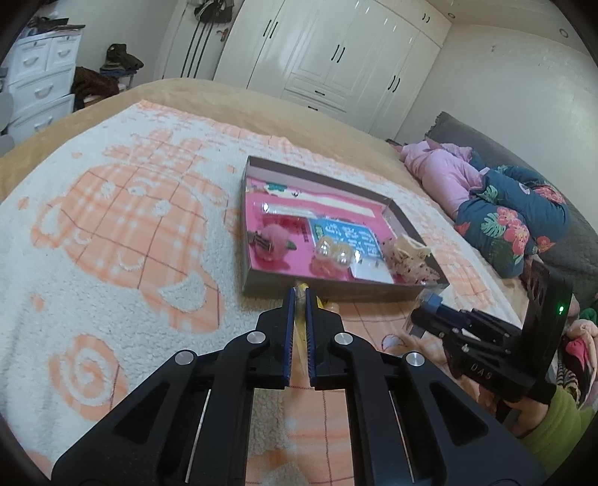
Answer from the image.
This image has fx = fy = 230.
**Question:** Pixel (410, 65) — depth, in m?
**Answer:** From where the picture was taken, pixel (410, 65) is about 2.005 m away.

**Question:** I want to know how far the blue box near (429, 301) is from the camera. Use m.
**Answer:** The distance between the lens and the blue box near (429, 301) is 0.190 m.

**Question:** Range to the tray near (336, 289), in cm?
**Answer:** Measured from the camera, the tray near (336, 289) is 21.9 cm away.

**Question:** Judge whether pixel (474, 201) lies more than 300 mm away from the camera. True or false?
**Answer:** True

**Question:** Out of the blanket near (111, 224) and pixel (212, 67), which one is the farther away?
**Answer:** Of the blanket near (111, 224) and pixel (212, 67), the one sitting further away is pixel (212, 67).

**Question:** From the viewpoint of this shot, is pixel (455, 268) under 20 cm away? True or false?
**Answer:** False

